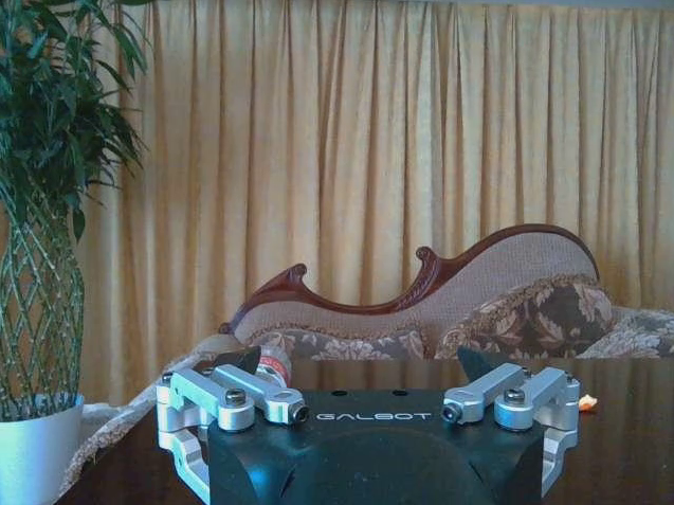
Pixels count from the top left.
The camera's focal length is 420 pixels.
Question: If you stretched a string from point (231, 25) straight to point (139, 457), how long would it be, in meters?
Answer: 2.44

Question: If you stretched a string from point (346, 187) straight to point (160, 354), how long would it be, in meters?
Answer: 1.39

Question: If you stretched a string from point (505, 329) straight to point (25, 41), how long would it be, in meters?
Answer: 2.30

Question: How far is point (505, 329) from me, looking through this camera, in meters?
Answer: 1.58

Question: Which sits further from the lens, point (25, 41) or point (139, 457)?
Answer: point (25, 41)

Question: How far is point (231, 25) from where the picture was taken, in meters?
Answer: 2.30

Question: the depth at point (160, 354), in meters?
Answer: 2.30

